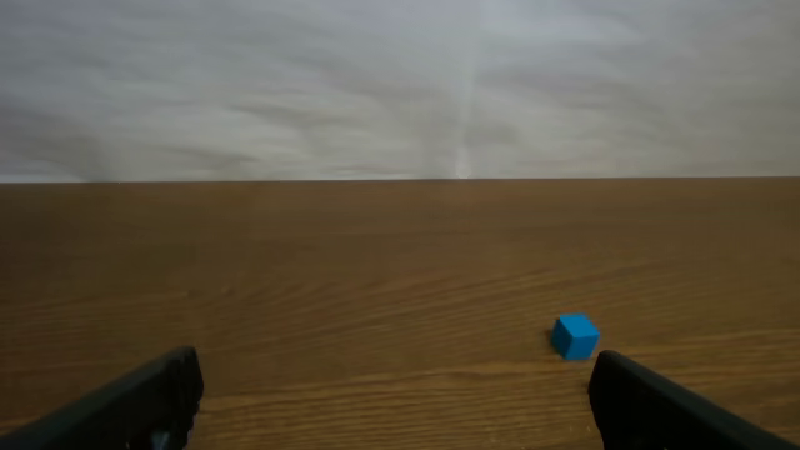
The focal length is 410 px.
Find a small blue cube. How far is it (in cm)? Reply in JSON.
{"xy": [576, 335], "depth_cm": 33.5}
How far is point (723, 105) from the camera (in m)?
0.708
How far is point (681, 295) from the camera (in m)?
0.440
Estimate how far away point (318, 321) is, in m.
0.363
